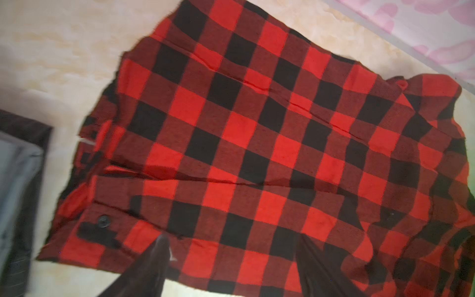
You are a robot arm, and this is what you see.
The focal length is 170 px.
(1) If you kept only the pixel columns with index below width / 2, would the black button seen at (104,221) still be visible?
a: yes b: no
Solution: a
(2) The black button seen at (104,221) would linger in the frame longest under a pan in which direction, right or left?
a: left b: right
Solution: a
